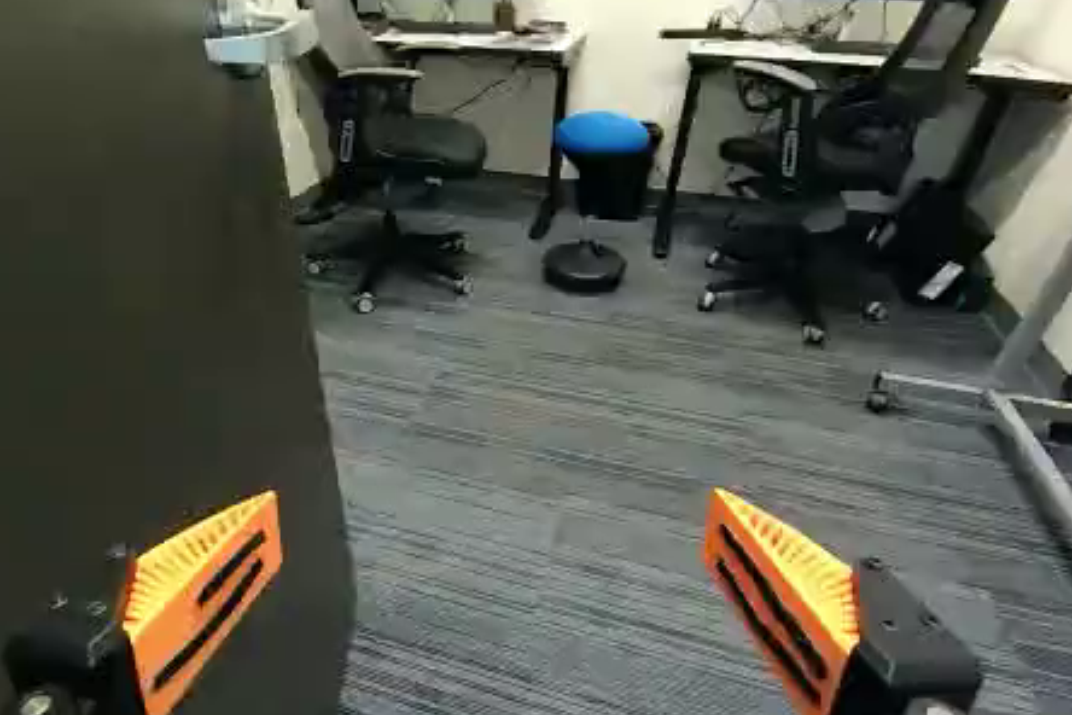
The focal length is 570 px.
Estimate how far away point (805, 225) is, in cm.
192.7
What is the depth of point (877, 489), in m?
1.40
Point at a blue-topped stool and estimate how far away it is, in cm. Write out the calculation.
Pixel: (612, 146)
Opposite edges: (593, 294), (610, 111)
Size in pixels = √((610 − 593)² + (294 − 111)²) = 184 px
Actual size ≈ 62.5 cm
Distance from the camera = focal length × actual size ÷ size in pixels = 570 × 62.5 ÷ 184 = 193.6 cm
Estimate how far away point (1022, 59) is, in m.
2.11
